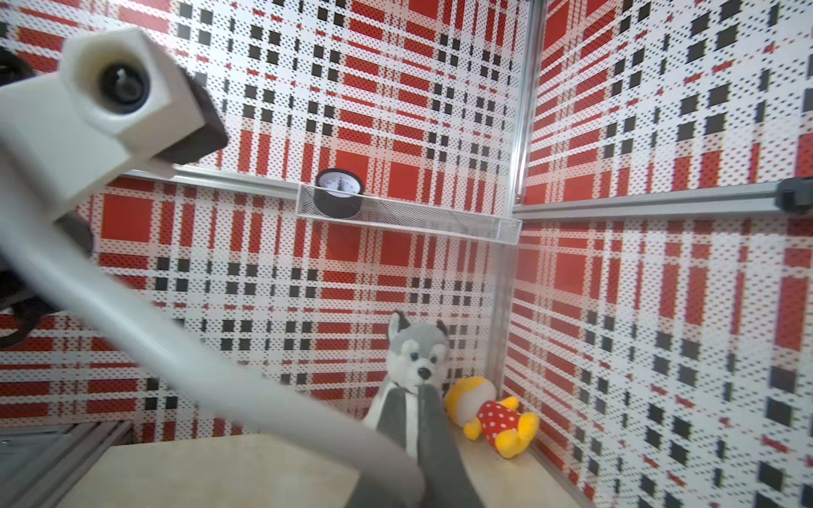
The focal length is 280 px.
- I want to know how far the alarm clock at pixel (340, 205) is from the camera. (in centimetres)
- roughly 49.5 centimetres
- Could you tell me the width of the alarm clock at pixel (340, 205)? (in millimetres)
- roughly 78 millimetres
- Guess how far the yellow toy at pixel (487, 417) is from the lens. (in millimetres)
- roughly 566 millimetres
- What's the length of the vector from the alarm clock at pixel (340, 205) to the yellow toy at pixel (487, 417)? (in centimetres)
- roughly 47.7 centimetres
